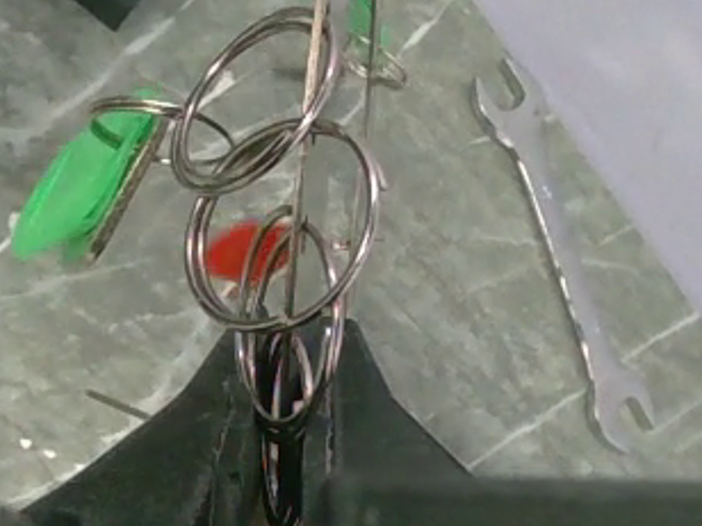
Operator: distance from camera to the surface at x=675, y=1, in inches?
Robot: Approx. 19.2 inches.
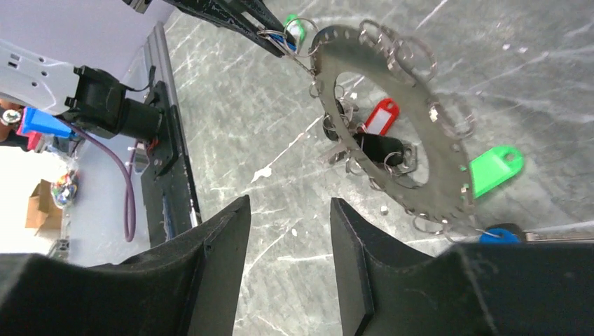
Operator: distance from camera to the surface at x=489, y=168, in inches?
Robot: Approx. 7.6 inches.
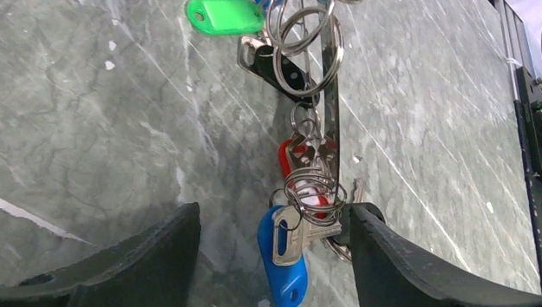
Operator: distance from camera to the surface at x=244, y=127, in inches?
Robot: Approx. 7.5 inches.
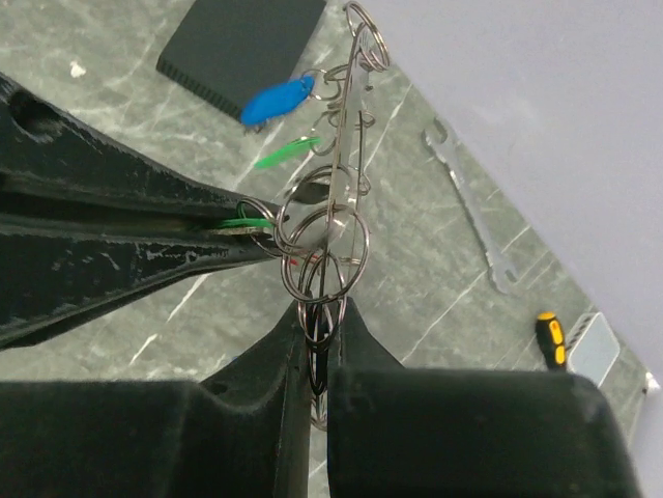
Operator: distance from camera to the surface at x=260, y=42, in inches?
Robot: Approx. 16.0 inches.
